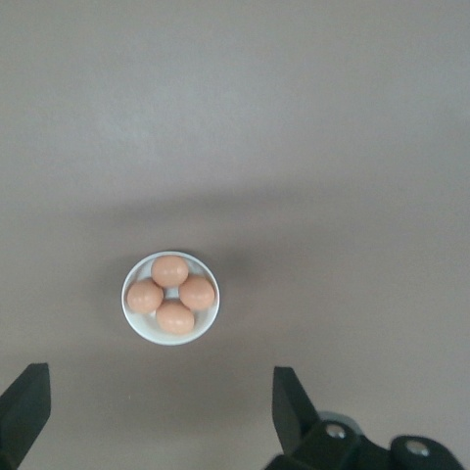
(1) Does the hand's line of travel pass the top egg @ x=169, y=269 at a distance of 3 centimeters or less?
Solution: yes
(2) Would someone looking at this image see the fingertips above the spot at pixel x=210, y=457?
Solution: Yes.
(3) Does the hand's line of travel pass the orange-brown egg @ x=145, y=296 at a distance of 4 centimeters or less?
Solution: no
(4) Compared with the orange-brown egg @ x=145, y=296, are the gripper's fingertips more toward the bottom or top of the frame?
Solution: The gripper's fingertips are nearer the bottom of the frame than the orange-brown egg @ x=145, y=296.
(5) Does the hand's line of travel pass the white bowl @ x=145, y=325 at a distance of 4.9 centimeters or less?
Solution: no
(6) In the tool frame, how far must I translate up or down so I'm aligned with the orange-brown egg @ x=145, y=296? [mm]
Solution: Move the gripper 46 millimeters down.
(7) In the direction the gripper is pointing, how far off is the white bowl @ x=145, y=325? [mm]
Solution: 307 millimeters.
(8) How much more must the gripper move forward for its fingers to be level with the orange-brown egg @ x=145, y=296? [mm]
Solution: 291 millimeters ahead.
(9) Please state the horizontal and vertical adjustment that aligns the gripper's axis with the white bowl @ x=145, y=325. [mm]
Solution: Move 43 millimeters left and 89 millimeters down.
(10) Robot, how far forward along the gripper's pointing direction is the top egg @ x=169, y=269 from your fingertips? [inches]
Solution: Around 11.6 inches to go.
